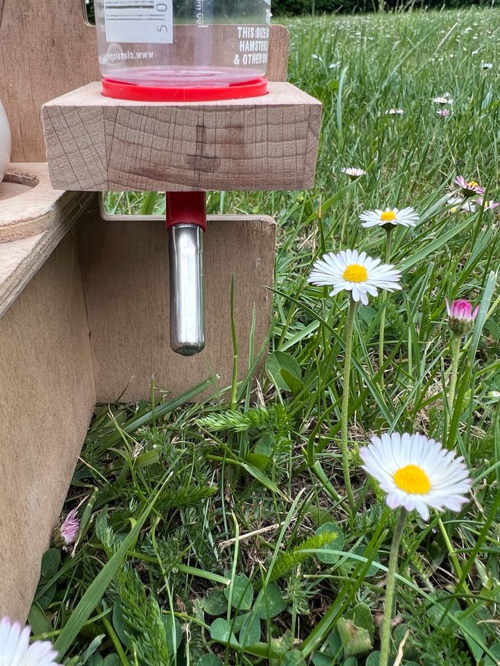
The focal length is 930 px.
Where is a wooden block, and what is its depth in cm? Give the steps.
Pixel: (182, 143)
Edges: (47, 143), (316, 141)
Size in the image = √((316 - 47)² + (143 - 141)²) = 269 px
True size ≈ 8.9 cm
Depth = focal length · true size / size in the image = 930 · 8.9 / 269 = 30.8 cm
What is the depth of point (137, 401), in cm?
42.5
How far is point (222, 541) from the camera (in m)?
0.335
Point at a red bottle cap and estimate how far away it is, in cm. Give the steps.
Pixel: (182, 92)
Edges: (102, 92), (266, 91)
Size in the image = √((266 - 102)² + (92 - 91)²) = 164 px
True size ≈ 5.5 cm
Depth = focal length · true size / size in the image = 930 · 5.5 / 164 = 31.2 cm
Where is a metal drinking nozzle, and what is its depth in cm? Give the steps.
Pixel: (186, 270)
Edges: (185, 192), (187, 354)
Size in the image = √((187 - 185)² + (354 - 192)²) = 162 px
True size ≈ 5.5 cm
Depth = focal length · true size / size in the image = 930 · 5.5 / 162 = 31.6 cm
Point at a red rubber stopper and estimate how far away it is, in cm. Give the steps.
Pixel: (186, 209)
Edges: (167, 208), (205, 209)
Size in the image = √((205 - 167)² + (209 - 208)²) = 38 px
True size ≈ 1.4 cm
Depth = focal length · true size / size in the image = 930 · 1.4 / 38 = 34.3 cm
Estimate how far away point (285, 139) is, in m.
0.311
